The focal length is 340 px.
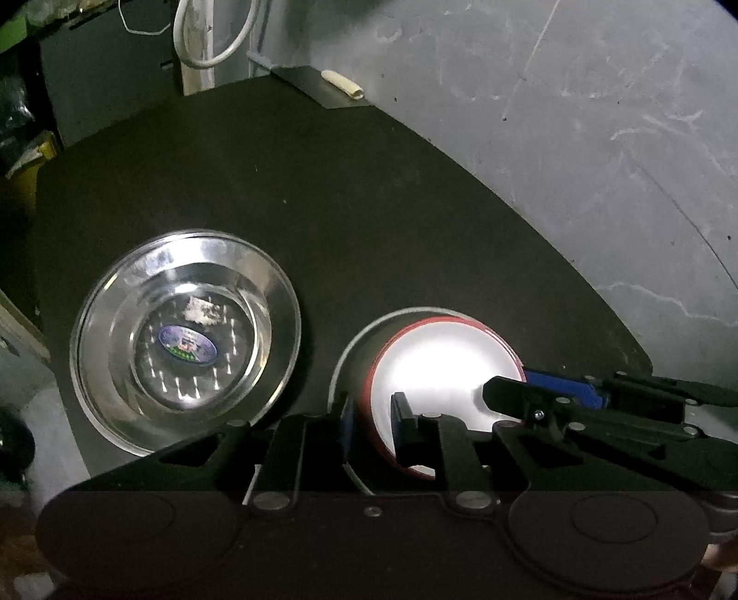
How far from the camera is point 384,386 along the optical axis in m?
0.168

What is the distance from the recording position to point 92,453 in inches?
6.44

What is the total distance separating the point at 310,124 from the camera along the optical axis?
38.8cm

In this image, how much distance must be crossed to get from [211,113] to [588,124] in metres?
0.461

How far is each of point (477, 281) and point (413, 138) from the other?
0.236 metres

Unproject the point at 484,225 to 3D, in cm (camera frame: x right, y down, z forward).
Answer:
(12.0, -9.7, 34.7)

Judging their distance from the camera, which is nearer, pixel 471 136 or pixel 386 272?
pixel 386 272

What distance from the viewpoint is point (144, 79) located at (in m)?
0.696

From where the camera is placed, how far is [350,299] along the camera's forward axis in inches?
10.51

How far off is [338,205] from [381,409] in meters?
0.221

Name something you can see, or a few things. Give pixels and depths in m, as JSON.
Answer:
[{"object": "red-rimmed white bowl", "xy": [443, 359], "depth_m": 0.184}, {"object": "steel plate", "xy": [183, 341], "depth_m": 0.213}, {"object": "dark round table", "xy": [369, 207], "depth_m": 0.324}]

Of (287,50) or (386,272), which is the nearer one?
(386,272)

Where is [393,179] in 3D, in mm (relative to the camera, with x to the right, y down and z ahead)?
(22, -151, 357)

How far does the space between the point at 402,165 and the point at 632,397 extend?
1.098 feet

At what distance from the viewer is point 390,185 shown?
349mm

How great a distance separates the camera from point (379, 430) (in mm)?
153

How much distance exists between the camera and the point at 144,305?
212 mm

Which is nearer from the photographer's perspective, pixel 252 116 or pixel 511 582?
pixel 511 582
